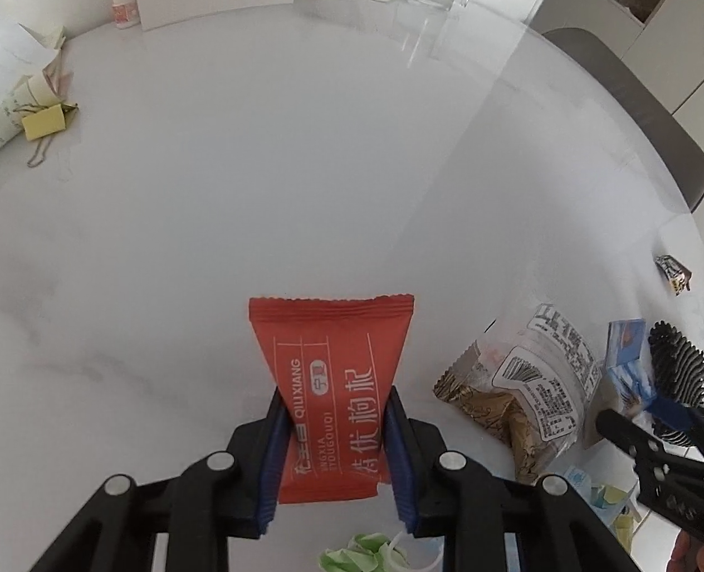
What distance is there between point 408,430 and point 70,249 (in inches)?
8.61

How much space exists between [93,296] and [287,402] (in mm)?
145

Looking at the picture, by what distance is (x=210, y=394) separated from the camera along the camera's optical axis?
0.152 meters

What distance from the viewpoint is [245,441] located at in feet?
0.270

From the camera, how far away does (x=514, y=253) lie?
22.2cm

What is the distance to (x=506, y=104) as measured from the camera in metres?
0.305

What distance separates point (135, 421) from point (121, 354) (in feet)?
0.120

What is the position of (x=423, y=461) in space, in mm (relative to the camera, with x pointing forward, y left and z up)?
(75, -18, -42)

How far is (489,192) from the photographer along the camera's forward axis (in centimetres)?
24.0

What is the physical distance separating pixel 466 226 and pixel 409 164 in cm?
6.0

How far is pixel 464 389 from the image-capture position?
6.00 inches

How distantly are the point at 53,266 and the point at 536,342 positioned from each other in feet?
0.938

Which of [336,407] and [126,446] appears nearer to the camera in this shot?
[336,407]

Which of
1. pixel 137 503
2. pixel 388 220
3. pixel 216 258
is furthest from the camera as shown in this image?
pixel 388 220

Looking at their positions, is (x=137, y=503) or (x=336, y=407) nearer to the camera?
(x=137, y=503)

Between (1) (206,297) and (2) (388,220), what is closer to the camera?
(1) (206,297)

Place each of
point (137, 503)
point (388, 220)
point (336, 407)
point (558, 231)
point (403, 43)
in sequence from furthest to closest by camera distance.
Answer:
point (403, 43), point (558, 231), point (388, 220), point (336, 407), point (137, 503)

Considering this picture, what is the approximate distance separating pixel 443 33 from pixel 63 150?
17.76 inches

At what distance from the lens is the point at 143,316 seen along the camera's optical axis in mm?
159

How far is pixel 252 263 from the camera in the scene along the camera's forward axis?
7.19 inches

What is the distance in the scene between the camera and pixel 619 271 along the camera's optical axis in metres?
0.248

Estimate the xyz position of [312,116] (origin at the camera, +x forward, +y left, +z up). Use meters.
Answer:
(0.236, 0.028, 0.128)

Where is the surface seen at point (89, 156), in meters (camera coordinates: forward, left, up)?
(0.191, 0.196, 0.105)
